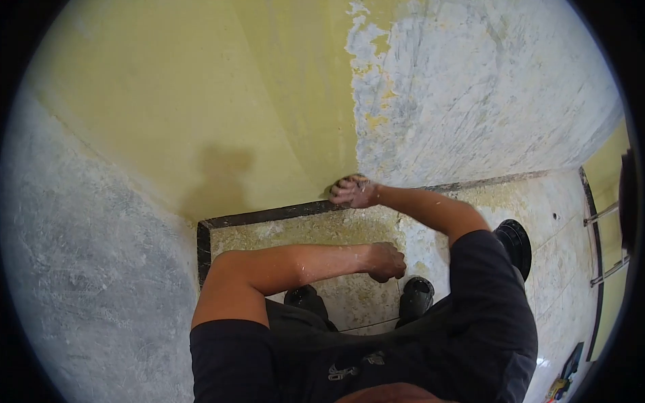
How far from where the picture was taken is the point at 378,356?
0.238 meters

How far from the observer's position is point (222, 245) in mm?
733

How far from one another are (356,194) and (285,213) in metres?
0.298

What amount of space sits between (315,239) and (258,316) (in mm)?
527

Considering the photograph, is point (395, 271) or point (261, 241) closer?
point (395, 271)

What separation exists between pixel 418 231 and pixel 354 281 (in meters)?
0.303

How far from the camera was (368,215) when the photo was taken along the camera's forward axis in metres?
0.752

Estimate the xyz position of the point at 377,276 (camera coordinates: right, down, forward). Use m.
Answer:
(0.109, 0.147, 0.381)

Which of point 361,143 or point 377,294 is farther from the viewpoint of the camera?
point 377,294

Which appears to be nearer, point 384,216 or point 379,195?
point 379,195

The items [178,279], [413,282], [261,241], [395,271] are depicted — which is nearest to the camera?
[395,271]

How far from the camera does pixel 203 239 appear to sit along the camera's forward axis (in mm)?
696

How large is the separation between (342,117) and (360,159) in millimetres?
152

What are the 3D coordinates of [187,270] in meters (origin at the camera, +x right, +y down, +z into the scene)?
(-0.441, 0.225, 0.549)

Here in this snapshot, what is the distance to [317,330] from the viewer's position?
319 mm

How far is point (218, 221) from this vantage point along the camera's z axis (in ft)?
2.334

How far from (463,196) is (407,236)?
0.339m

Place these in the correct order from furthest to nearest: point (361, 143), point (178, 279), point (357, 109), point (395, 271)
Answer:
point (178, 279), point (361, 143), point (395, 271), point (357, 109)

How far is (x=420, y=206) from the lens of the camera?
38.1 cm

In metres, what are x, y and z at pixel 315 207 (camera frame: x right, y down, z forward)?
(-0.023, 0.021, 0.718)

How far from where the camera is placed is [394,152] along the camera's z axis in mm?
467

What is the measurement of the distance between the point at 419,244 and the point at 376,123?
0.527 meters

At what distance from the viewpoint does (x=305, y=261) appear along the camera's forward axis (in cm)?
29.3
